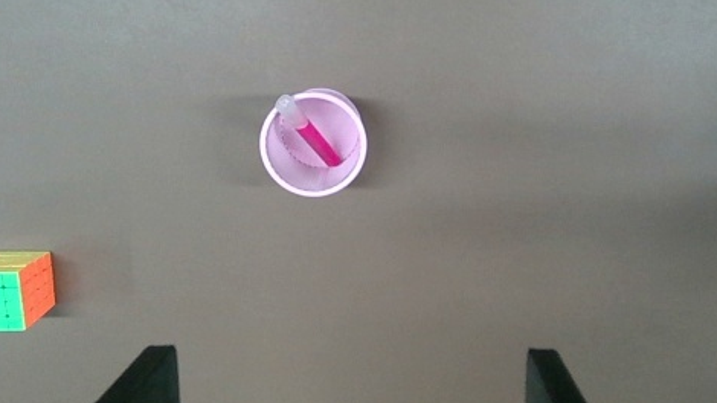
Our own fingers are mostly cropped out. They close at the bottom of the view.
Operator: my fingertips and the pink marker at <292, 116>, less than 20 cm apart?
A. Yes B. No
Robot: B
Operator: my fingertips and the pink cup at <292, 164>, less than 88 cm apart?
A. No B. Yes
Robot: B
